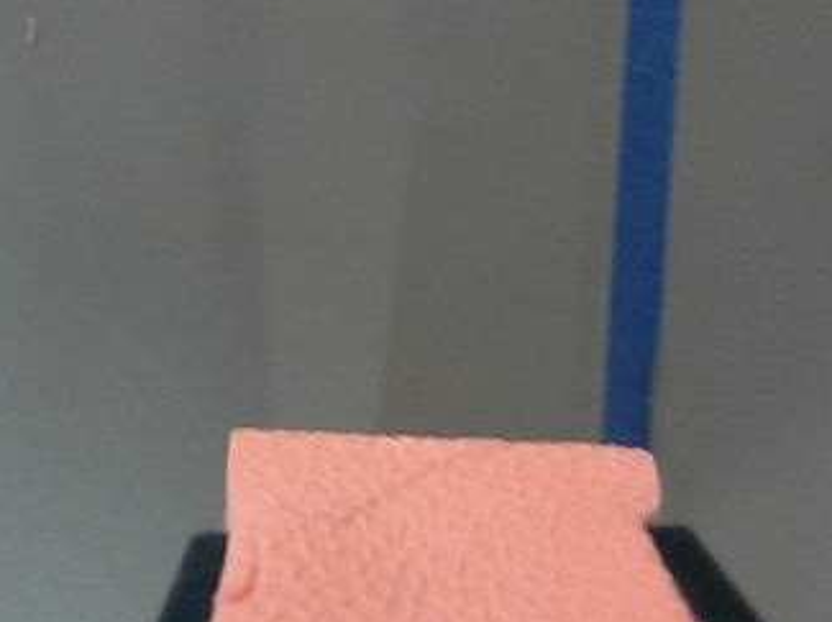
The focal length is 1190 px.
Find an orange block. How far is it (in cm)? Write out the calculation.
Position in the image: (444, 607)
Edges: (216, 602), (682, 602)
Span in the image = 682 - 216 = 466 px
Actual span ≈ 4.9 cm
Distance = focal length × actual span / span in the image = 1190 × 4.9 / 466 = 12.5 cm
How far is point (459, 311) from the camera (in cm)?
23.0
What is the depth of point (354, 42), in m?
0.225
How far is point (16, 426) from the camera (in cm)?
23.8
